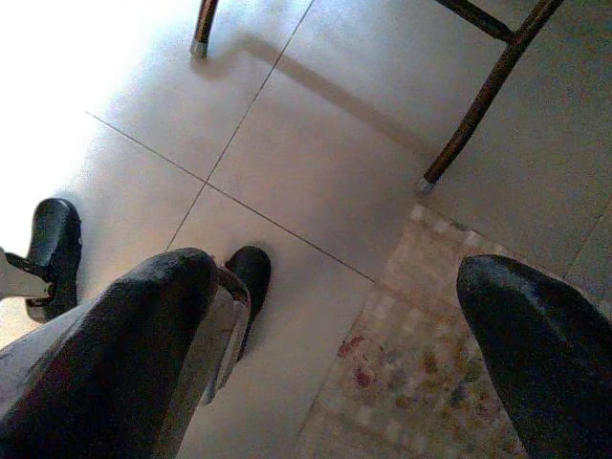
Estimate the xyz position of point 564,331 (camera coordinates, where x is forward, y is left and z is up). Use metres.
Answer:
(0.066, -0.045, -0.018)

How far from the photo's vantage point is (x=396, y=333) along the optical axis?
0.630 m

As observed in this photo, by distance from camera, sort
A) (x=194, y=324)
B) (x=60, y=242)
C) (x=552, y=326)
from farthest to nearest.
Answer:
(x=60, y=242), (x=194, y=324), (x=552, y=326)

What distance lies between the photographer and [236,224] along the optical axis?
616 millimetres

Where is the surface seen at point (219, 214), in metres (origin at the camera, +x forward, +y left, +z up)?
(0.614, 0.137, 0.023)

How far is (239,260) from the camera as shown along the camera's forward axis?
1.975 ft

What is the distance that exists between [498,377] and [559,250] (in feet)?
2.202

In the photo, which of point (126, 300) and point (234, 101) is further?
point (234, 101)

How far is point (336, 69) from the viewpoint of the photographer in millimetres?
607

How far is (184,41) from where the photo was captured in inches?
23.72

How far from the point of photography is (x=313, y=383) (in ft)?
2.056

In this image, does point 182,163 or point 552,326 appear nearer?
point 552,326

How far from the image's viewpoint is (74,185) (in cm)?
60.9

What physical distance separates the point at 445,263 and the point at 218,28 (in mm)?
526

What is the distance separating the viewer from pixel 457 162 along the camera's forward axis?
2.059 ft

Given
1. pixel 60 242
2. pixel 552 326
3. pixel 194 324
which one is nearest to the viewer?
pixel 552 326

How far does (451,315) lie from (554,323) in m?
0.612

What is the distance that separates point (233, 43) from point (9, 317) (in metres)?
0.563

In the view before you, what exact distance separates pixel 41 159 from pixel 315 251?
464mm

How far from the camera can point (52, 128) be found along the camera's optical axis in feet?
1.997

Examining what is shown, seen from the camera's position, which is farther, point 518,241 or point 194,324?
point 518,241

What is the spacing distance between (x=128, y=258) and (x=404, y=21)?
580 mm

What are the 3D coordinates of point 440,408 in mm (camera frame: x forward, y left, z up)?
(624, -221, -294)
